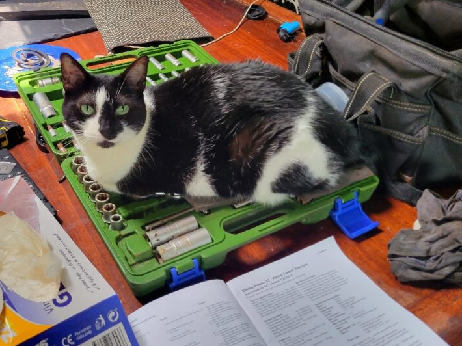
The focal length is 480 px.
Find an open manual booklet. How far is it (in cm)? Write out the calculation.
Position in the image: (284, 309)
Endpoints: (129, 317), (438, 336)
Apparent size = sqrt((438 - 129)^2 + (336 - 317)^2) = 310 px
Actual size ≈ 36.4 cm
Depth = focal length * actual size / apparent size = 480 * 36.4 / 310 = 56.4 cm
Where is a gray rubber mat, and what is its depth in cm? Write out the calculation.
Position in the image: (140, 15)
Endpoints: (85, 3), (209, 34)
Apparent size = sqrt((209 - 85)^2 + (34 - 3)^2) = 128 px
Actual size ≈ 28.1 cm
Depth = focal length * actual size / apparent size = 480 * 28.1 / 128 = 105.4 cm
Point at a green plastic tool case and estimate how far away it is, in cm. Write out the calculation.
Position in the image: (155, 209)
Endpoints: (14, 78), (252, 240)
Apparent size = sqrt((252 - 14)^2 + (240 - 78)^2) = 288 px
Actual size ≈ 37.8 cm
Depth = focal length * actual size / apparent size = 480 * 37.8 / 288 = 63.0 cm
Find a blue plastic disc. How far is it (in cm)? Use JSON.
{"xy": [4, 65], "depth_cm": 89.2}
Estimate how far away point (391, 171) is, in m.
0.688
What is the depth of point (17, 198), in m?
0.601
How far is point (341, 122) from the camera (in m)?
0.654
